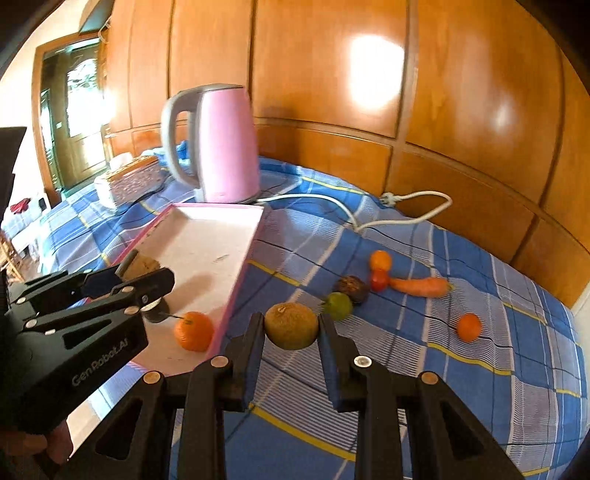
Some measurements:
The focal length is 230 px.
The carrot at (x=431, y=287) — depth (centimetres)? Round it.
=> about 27 centimetres
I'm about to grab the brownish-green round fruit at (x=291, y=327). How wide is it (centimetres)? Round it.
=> about 3 centimetres
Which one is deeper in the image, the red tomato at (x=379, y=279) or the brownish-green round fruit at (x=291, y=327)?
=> the red tomato
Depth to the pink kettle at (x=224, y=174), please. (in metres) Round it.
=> about 0.38 metres
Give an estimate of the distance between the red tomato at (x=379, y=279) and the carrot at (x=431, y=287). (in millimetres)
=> about 81 millimetres
